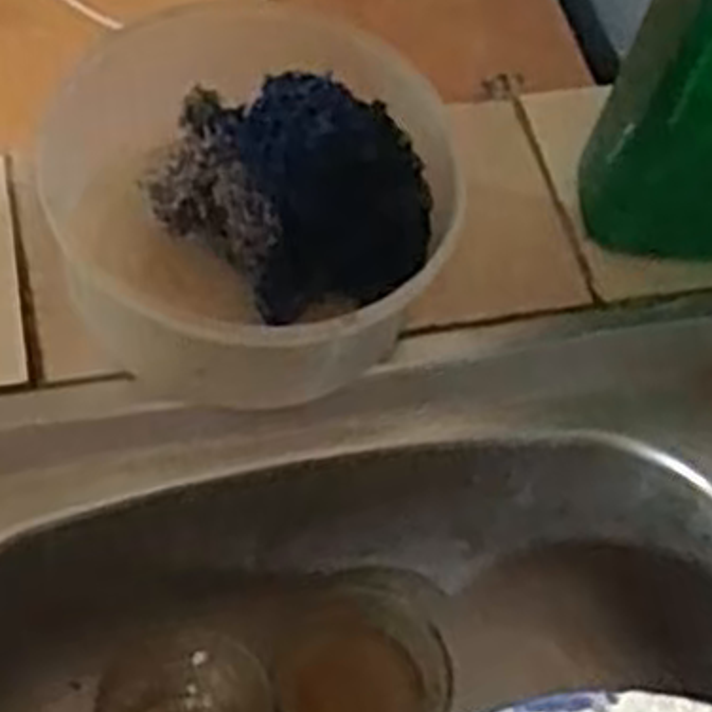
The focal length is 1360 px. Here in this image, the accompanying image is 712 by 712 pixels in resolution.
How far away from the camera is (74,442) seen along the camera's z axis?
0.564 meters

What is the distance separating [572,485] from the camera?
62.6cm

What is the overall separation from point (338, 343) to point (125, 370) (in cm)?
10.5

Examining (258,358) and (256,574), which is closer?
(258,358)

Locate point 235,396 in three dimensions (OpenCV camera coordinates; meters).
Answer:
(-0.049, 0.016, 0.556)

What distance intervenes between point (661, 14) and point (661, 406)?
0.581 feet

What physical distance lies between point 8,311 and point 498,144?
0.819 ft

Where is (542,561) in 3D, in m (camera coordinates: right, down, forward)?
(0.093, 0.102, 0.691)

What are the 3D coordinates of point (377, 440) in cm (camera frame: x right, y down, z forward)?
(0.9, 3.6, 59.8)

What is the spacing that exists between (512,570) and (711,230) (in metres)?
0.197

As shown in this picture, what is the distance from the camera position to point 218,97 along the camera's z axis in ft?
1.989

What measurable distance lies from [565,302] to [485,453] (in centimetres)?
8.1

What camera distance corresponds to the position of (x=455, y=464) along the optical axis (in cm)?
61.3

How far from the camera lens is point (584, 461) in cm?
61.5

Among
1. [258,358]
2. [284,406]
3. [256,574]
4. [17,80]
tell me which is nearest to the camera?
[258,358]

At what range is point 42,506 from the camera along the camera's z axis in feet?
1.827

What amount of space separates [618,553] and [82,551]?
0.266 metres

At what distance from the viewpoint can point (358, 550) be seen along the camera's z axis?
658 mm

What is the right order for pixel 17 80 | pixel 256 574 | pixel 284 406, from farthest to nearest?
1. pixel 17 80
2. pixel 256 574
3. pixel 284 406

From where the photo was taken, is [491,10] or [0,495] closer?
[0,495]

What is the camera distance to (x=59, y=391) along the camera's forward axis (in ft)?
1.864

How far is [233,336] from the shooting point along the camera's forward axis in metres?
0.510
